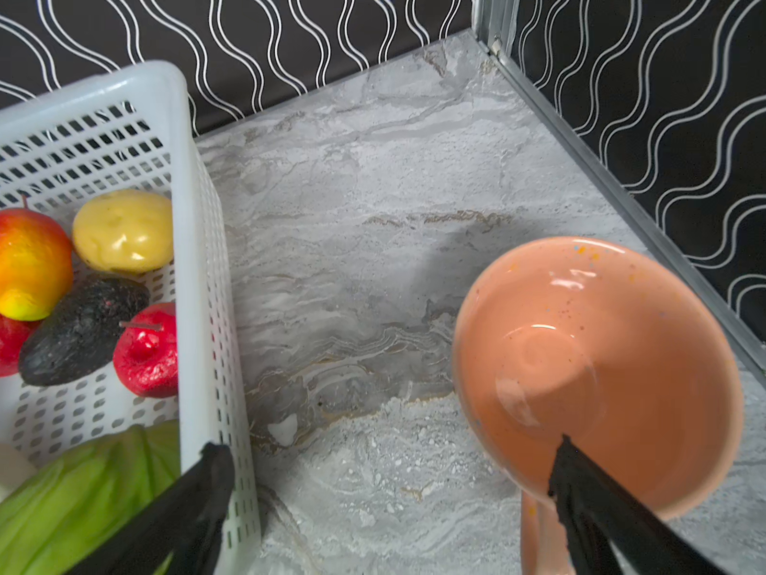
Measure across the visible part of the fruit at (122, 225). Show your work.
True size ≈ 6.1 cm
Opposite edges: (122, 189), (122, 271)
Apparent size = 271 − 189 = 82 px
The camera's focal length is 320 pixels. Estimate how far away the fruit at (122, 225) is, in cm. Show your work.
Depth = focal length × true size / apparent size = 320 × 6.1 / 82 = 23.8 cm
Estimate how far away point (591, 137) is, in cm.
34.0
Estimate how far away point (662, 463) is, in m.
0.144
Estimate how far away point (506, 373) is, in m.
0.211
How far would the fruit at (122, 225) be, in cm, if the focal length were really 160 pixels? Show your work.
Depth = focal length × true size / apparent size = 160 × 6.1 / 82 = 11.9 cm
